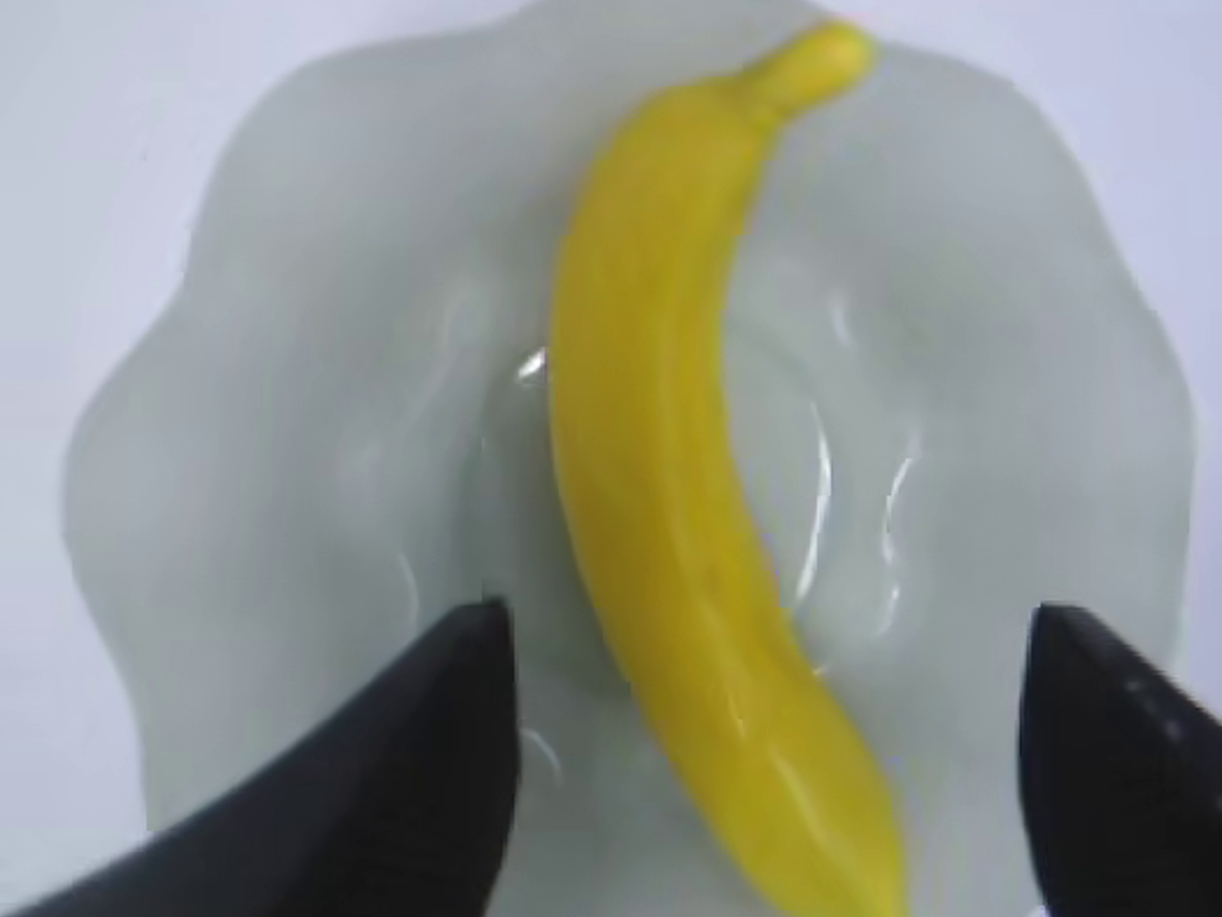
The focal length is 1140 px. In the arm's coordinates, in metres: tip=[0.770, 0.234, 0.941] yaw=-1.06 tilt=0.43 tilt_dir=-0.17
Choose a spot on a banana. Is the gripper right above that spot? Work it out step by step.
Banana: pixel (697, 492)
Going straight down, the gripper lands at: (593, 526)
Error right in the image ≈ 0.021 m
Error up in the image ≈ 0.007 m
Image right, in the arm's axes = (cos(yaw), sin(yaw)) = (cos(-1.06), sin(-1.06)) = (0.489, -0.872)
Image up, in the arm's axes = (-sin(yaw), cos(yaw)) = (0.872, 0.489)
Move = error right · image right + error up · image up = 0.021 · (0.489, -0.872) + 0.007 · (0.872, 0.489) = (0.016, -0.015) m
Target = tip + move = (0.770, 0.234) + (0.016, -0.015) = (0.786, 0.219) m
Length of the move = √(0.016² + (-0.015)²) = 0.022 m
Lined up (within 0.02 m)? 0.022 ≥ 0.02, so no
